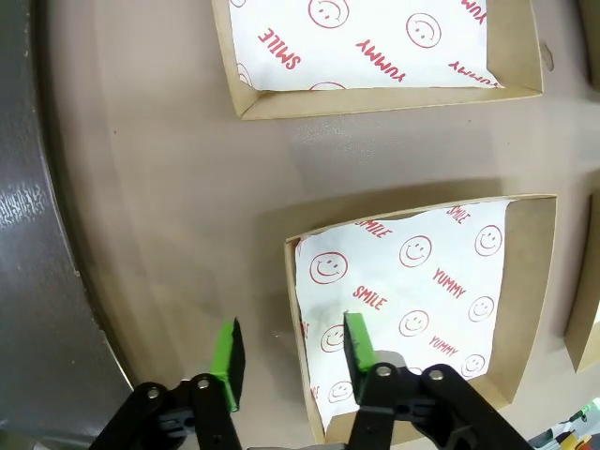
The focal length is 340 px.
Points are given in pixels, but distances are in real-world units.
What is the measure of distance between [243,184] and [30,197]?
11.5 centimetres

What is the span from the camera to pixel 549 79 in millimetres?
140

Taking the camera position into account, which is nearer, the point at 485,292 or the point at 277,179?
the point at 277,179

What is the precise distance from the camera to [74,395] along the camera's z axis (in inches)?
7.00

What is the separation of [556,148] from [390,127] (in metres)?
0.11

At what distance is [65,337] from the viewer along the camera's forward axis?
16.3cm

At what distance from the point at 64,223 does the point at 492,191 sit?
218 millimetres

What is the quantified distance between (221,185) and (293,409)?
0.14m

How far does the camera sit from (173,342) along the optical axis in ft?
0.56

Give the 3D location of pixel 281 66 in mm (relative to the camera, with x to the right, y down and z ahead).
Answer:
(-7, -68, 131)

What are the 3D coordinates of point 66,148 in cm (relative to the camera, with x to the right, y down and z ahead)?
(-11.4, -3.9, 13.5)

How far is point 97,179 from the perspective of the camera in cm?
14.1

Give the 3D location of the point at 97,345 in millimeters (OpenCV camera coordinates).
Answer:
(-117, 68, 165)

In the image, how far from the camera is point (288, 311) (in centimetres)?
16.9

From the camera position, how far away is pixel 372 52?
132 mm

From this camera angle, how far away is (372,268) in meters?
0.16

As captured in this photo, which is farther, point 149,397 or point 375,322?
point 375,322

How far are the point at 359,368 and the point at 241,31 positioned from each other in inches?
5.49

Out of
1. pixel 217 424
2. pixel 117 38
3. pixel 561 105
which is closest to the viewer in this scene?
pixel 217 424

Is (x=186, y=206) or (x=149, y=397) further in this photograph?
(x=186, y=206)

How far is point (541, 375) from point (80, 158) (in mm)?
350

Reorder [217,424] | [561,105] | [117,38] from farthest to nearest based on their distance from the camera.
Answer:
[561,105]
[117,38]
[217,424]

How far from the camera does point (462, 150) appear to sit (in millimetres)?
150
